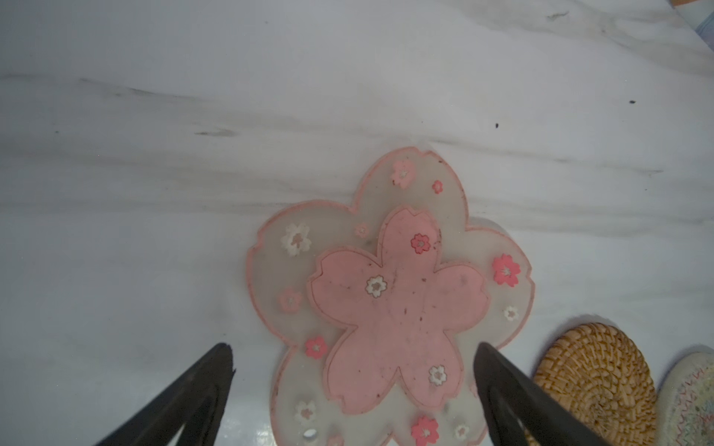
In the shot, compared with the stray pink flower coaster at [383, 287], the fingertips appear lower.
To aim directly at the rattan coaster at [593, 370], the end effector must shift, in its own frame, down.
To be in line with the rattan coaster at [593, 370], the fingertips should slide 15.2 cm right.
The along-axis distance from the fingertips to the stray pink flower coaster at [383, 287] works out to 3.9 cm.
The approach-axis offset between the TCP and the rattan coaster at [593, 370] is 3.7 cm.
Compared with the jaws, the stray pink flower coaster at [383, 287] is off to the right.
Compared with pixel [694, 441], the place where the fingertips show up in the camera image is higher.
